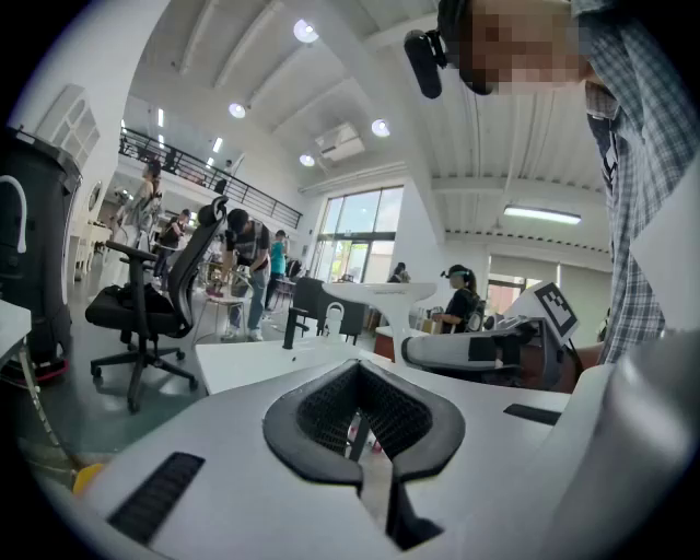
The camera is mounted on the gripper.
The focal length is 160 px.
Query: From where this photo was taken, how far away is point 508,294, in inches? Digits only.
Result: 115.1
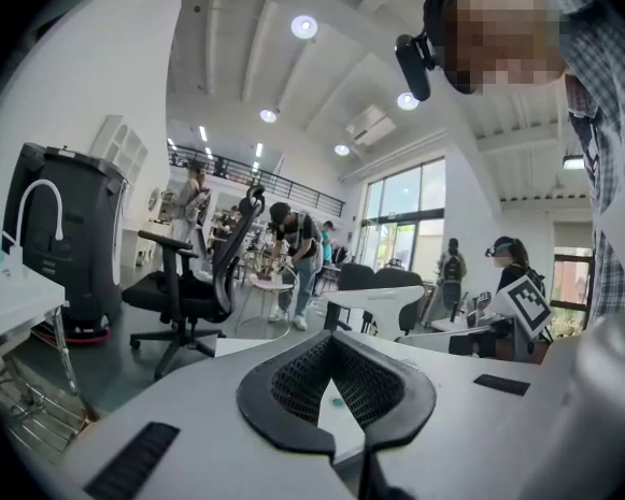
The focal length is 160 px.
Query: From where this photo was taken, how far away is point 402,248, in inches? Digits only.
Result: 165.4
